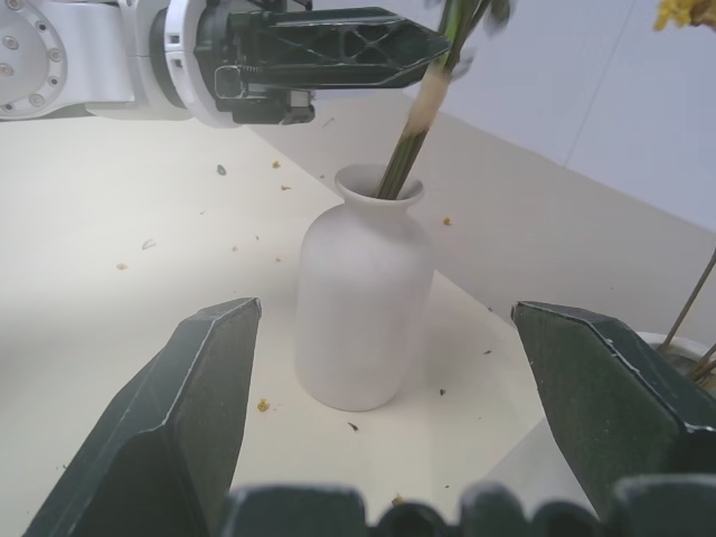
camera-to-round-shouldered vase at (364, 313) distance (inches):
9.1
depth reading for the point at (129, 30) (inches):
7.5
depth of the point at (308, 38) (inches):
6.6
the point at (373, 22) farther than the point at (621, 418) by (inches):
3.5
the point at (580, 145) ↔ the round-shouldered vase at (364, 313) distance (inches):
22.2
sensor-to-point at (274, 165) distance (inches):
22.5
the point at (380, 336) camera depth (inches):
9.5
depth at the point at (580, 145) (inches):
25.3
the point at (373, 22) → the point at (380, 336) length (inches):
5.9
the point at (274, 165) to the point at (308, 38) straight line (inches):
16.4
